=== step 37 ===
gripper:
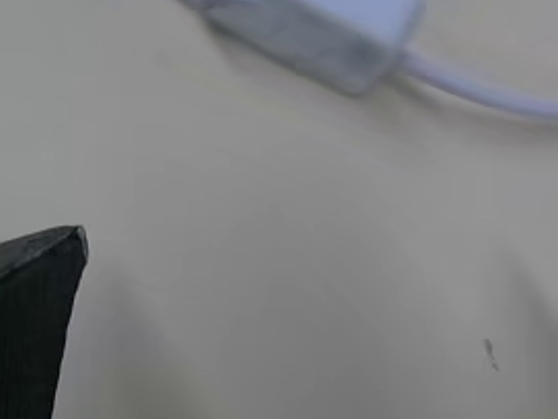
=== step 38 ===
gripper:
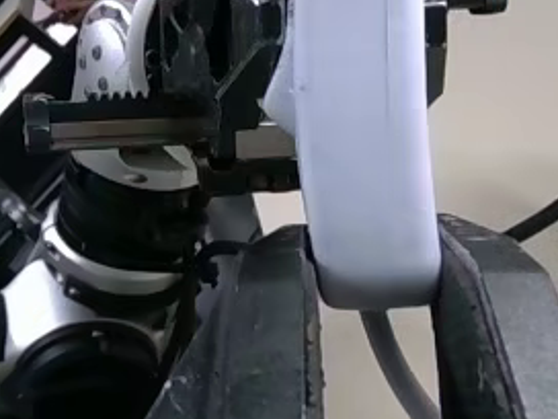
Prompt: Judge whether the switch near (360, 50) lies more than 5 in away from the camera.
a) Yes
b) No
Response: b

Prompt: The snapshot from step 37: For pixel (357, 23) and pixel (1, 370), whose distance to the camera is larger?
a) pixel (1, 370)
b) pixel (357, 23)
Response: b

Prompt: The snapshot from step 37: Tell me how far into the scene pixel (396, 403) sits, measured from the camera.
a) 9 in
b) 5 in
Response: b

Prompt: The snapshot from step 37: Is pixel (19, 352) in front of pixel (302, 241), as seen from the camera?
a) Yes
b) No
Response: a

